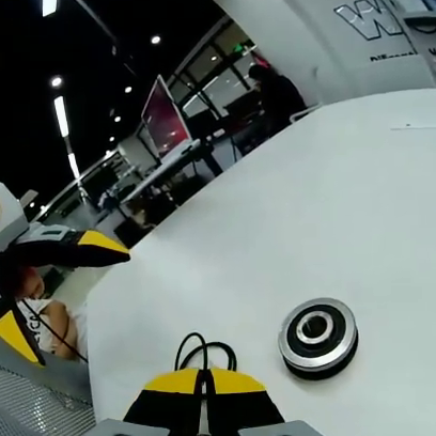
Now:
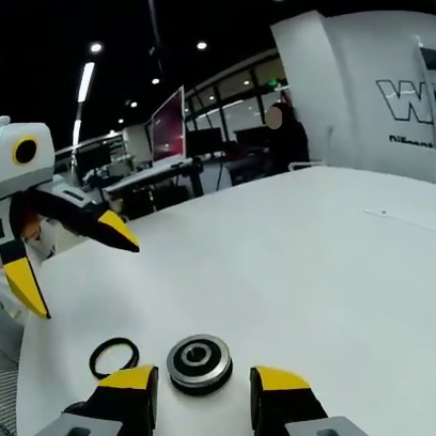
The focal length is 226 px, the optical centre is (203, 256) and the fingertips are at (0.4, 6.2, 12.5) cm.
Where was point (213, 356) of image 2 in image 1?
[336, 325]
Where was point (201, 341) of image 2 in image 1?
[315, 308]
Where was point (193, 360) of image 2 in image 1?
[313, 336]
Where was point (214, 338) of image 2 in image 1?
[327, 301]
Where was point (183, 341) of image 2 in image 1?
[291, 315]
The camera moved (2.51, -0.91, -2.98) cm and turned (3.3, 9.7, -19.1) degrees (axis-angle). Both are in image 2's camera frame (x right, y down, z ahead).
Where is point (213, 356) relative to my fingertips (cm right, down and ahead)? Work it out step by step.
In image 1: (336, 325)
Lens distortion: too large to triangulate
Estimated depth ≈ 13.1 cm
Right of the camera ≈ 0.6 cm
Down from the camera ≈ 6.2 cm
Offset = (right, down, depth) - fingertips = (0.6, 6.2, 13.1) - (0.4, 6.2, 12.5) = (0.2, 0.0, 0.6) cm
Between the fingers? maybe
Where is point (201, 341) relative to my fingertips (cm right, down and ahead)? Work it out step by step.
In image 1: (315, 308)
Lens distortion: too large to triangulate
Estimated depth ≈ 14.5 cm
Right of the camera ≈ -0.1 cm
Down from the camera ≈ 5.7 cm
Offset = (right, down, depth) - fingertips = (-0.1, 5.7, 14.5) - (0.4, 6.2, 12.5) = (-0.5, -0.5, 2.0) cm
Between the fingers? no
